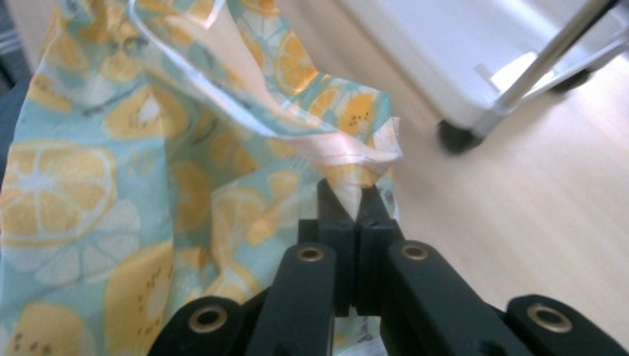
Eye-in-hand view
The true length of the black caster at (457, 138), not its pixel size, is 34 mm.
The black caster at (457, 138) has a width of 22 mm.
The black caster at (457, 138) has a depth from the camera of 292 mm.
